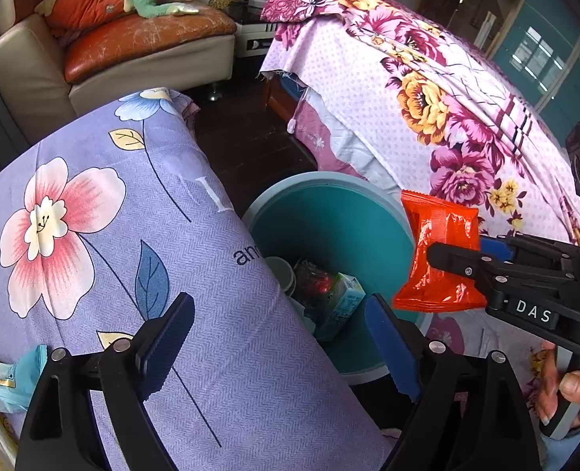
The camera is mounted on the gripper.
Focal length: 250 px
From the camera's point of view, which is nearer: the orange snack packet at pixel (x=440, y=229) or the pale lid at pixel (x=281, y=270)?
the orange snack packet
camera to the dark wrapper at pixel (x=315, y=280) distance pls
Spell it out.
forty-one centimetres
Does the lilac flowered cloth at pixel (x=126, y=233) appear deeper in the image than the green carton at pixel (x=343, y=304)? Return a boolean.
false
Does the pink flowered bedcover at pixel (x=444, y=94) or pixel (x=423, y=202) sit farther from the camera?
the pink flowered bedcover at pixel (x=444, y=94)
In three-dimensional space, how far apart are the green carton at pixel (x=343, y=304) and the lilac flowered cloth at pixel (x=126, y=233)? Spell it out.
thirty-two centimetres
